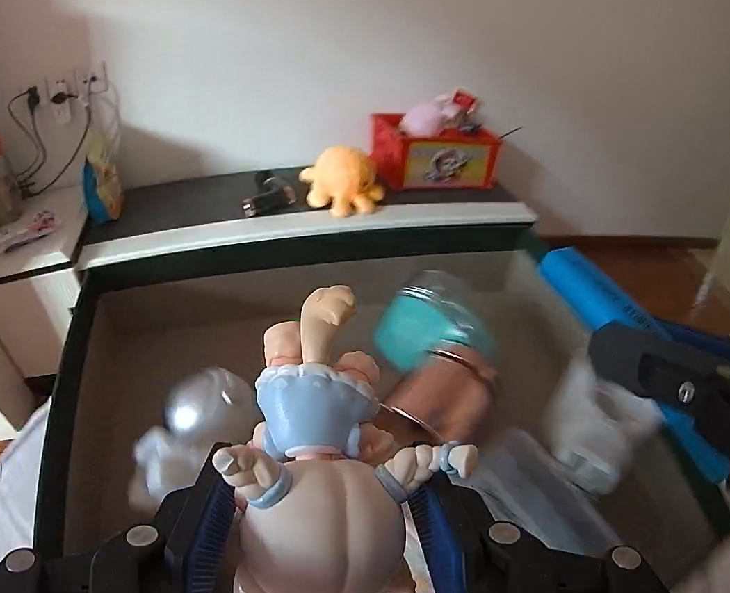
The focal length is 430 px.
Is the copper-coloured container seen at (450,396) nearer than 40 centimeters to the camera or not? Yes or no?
yes

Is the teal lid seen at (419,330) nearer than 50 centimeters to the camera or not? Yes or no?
yes

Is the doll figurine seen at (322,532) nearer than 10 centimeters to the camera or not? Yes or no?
yes

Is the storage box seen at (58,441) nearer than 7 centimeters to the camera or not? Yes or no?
no

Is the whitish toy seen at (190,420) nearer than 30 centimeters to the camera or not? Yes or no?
yes

